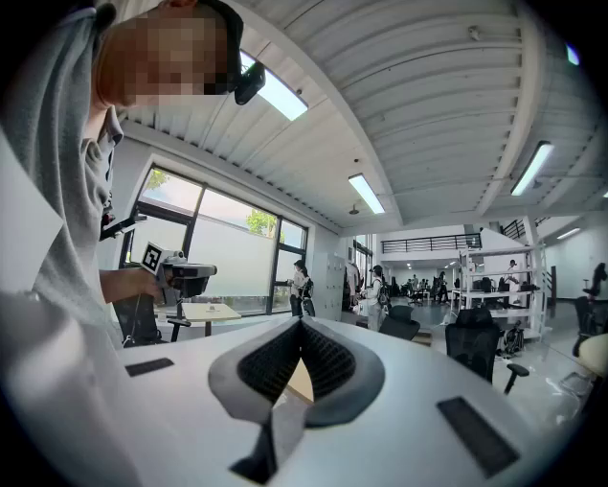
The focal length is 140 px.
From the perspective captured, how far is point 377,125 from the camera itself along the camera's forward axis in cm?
125.1

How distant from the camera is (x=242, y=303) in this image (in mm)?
2509

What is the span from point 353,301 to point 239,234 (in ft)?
11.81

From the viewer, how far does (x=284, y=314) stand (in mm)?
2966

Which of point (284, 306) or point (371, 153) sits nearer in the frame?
point (371, 153)

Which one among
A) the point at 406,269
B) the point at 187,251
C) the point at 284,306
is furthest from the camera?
the point at 406,269

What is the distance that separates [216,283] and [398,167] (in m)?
3.42

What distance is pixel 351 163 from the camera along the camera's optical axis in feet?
6.21

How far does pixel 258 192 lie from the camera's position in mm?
2479

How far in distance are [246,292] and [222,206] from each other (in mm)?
1656

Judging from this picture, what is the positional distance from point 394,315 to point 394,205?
201.8 centimetres

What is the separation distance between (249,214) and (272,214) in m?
0.53

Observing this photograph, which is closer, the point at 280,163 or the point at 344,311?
the point at 280,163

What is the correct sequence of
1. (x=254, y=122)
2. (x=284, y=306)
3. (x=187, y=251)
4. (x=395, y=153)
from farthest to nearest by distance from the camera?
1. (x=284, y=306)
2. (x=187, y=251)
3. (x=395, y=153)
4. (x=254, y=122)

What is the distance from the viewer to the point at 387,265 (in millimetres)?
5274

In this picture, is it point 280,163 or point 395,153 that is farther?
point 280,163

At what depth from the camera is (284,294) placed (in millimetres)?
3230

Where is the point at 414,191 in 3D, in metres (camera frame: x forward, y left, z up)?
(2.151, -1.956, 0.937)

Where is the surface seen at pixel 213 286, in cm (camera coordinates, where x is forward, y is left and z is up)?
(213.4, 152.3, -70.9)

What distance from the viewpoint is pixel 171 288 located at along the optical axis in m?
0.27

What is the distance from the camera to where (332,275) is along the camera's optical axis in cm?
333.5

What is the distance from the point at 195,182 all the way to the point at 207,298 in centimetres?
191.7

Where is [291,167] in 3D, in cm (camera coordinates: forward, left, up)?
(210.8, 19.1, 118.7)
